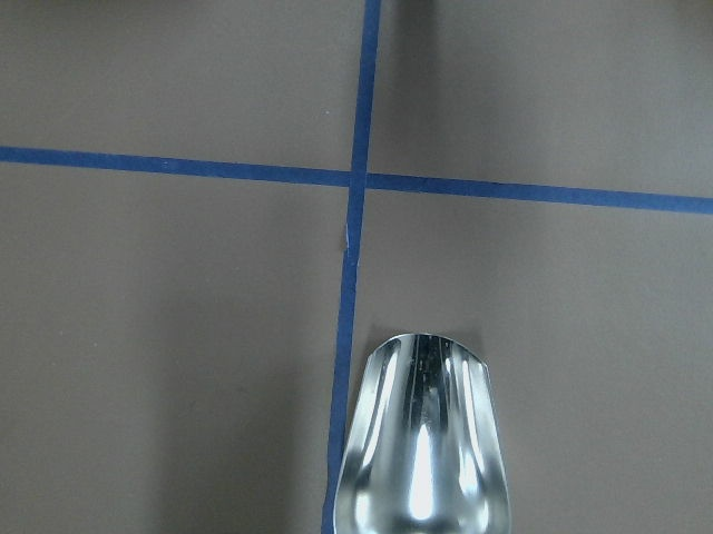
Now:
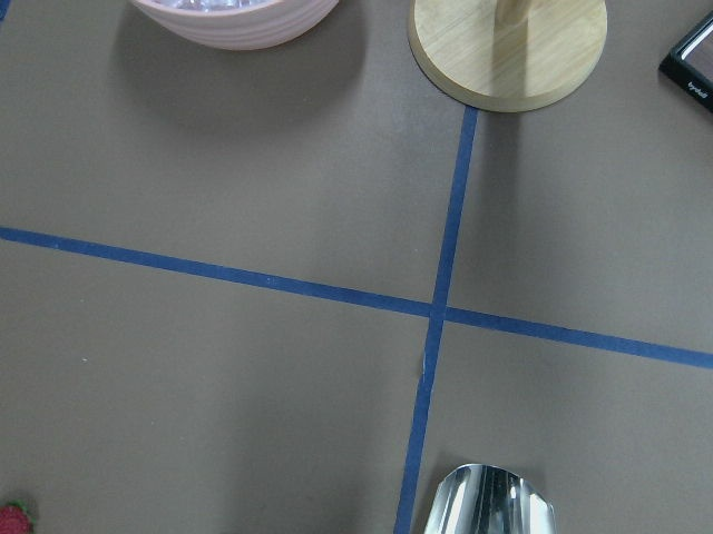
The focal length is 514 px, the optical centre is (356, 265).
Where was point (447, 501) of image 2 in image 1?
[378, 374]
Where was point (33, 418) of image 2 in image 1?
out of view
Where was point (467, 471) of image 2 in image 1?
[397, 342]
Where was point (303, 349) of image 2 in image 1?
[214, 236]
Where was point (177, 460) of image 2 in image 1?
[94, 366]
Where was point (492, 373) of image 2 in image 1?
[421, 239]
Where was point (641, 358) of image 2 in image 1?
[577, 206]
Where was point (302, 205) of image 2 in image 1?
[193, 73]
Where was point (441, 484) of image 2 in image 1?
[370, 359]
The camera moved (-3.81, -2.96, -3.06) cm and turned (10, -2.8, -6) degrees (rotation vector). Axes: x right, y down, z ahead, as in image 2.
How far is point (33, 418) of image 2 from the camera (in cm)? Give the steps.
Match in image 1: out of view, so can't triangulate
Depth ≈ 36.6 cm
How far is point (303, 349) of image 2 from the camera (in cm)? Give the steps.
Match in image 1: (214, 236)
Lens distortion: small
With the camera's turn undone = (214, 236) rotated by (-10, 2.8, 6) degrees = (239, 312)
Disparity in x = 239 - 303 = -64 px
Pixels from centre = 239 - 356 = -117 px
Depth = (focal length * move right - pixels from centre * move ahead) / disparity = (514 * (-3.81) - (-117) * (-3.06)) / (-64) = (-1958.34 - 358.02) / (-64) = -2316.36 / (-64) = 36.2 cm
